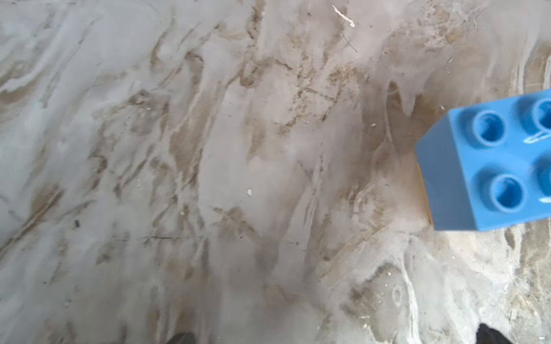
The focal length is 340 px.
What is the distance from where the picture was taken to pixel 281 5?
20.3 cm

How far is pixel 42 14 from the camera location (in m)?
0.226

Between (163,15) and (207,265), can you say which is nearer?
(207,265)

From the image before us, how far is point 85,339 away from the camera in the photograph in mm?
194

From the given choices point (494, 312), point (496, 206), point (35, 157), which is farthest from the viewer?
point (35, 157)

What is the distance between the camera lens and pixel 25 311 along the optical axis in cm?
20.1

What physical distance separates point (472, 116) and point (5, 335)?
0.769ft

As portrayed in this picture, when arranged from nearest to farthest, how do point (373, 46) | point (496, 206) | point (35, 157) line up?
point (496, 206), point (373, 46), point (35, 157)

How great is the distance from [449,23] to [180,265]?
7.71 inches

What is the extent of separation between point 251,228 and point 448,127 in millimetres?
122

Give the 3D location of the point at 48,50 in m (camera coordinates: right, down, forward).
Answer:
(-0.127, -0.066, 0.221)

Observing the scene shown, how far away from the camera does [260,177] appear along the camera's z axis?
191 mm

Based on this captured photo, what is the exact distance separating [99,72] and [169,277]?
0.115 metres

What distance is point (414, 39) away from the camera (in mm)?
187

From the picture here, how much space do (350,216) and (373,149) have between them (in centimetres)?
3.6

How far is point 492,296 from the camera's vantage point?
163mm

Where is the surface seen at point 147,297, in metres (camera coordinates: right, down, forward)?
(-0.062, 0.059, 0.192)

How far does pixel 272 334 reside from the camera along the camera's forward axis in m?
0.179

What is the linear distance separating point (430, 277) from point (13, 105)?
244 millimetres

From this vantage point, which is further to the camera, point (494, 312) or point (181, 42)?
point (181, 42)

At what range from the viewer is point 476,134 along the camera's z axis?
0.081 meters

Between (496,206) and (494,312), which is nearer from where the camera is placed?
(496,206)

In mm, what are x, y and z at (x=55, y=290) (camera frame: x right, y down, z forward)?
(-108, 55, 200)
